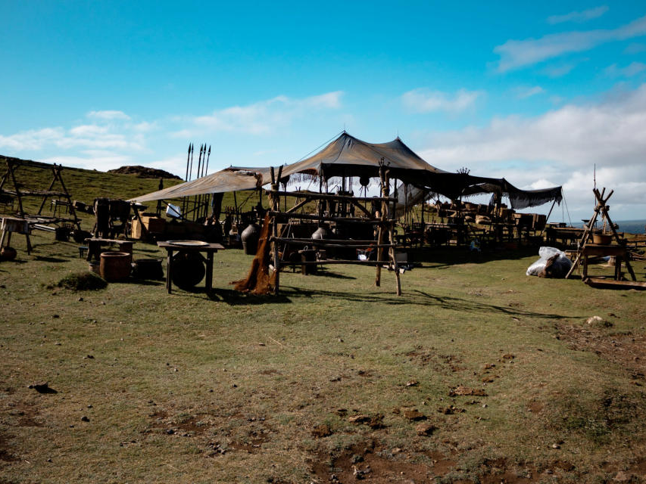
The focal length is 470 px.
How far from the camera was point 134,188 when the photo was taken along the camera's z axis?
5484cm

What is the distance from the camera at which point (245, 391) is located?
523cm

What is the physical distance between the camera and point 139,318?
26.2 ft

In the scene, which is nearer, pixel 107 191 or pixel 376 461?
pixel 376 461

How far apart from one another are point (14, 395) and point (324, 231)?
13.8m

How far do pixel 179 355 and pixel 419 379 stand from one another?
3204 mm

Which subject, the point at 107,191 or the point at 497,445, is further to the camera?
the point at 107,191

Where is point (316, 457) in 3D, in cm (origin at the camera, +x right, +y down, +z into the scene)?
(-6, 180, 396)

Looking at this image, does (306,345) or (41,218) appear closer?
(306,345)

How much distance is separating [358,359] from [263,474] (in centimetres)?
284

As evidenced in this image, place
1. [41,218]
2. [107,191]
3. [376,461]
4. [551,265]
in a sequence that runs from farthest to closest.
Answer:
[107,191], [41,218], [551,265], [376,461]

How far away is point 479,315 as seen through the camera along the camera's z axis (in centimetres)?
908

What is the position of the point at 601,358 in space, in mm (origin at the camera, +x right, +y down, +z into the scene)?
(3947, 1657, 6700)

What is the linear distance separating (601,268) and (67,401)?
1736 centimetres

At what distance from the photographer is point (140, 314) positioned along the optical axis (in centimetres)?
821

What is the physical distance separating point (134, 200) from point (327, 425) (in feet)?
65.6

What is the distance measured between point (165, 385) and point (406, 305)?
221 inches

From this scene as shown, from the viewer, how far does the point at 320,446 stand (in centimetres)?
411

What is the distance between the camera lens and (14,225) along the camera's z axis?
1382 cm

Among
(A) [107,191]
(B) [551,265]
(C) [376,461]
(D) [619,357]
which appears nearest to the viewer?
(C) [376,461]

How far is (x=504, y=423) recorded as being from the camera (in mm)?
4502

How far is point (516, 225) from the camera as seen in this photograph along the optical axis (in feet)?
83.9

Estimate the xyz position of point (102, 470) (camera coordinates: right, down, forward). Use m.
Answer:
(-1.67, 1.74, 3.61)
